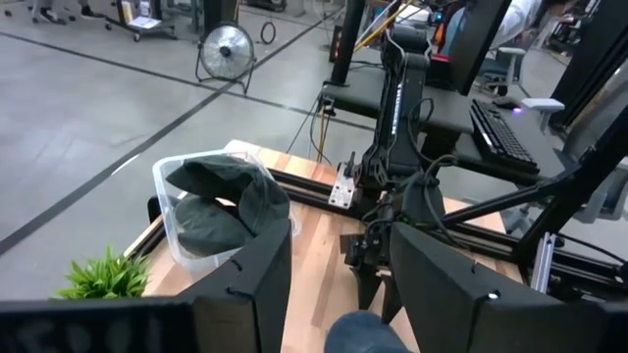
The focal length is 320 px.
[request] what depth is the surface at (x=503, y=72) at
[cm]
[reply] roughly 337.8 cm
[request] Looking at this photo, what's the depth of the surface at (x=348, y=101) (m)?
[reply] roughly 0.944 m
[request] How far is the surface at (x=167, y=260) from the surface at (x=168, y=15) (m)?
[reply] roughly 4.478 m
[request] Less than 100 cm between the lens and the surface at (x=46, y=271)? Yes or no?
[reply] no
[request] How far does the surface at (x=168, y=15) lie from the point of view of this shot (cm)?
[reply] roughly 406.5 cm
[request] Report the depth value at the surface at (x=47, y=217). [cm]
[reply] roughly 162.8 cm
